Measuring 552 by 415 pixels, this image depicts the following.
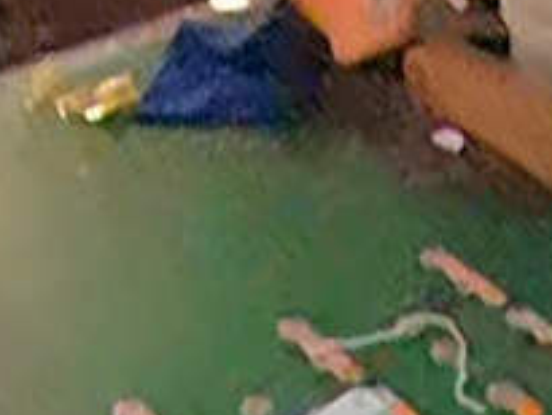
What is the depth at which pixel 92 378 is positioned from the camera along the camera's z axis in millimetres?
1062

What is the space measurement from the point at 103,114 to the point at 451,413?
386 millimetres

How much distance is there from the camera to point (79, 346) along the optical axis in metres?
1.043

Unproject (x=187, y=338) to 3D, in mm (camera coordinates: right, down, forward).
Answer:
(-62, 92, 1078)

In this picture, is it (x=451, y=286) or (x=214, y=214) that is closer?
(x=451, y=286)

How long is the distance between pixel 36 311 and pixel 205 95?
18.1 centimetres

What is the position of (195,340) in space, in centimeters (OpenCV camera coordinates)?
(-5.7, 9.4, 108.1)

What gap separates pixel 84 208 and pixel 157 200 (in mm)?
51

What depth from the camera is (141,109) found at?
1.038 m

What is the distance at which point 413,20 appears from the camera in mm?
1092

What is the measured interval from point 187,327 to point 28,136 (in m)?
0.173

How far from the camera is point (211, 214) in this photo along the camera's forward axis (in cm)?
104.9

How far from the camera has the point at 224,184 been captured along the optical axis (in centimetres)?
104.8

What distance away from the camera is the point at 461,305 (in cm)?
83.1

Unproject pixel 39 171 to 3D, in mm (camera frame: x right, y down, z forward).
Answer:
(-162, -25, 1051)

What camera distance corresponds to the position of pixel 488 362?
784 mm

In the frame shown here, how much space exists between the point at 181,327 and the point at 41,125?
17.2cm

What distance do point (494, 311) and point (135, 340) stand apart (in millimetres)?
322

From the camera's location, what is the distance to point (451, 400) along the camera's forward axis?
2.507 feet

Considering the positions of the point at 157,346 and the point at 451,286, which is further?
the point at 157,346
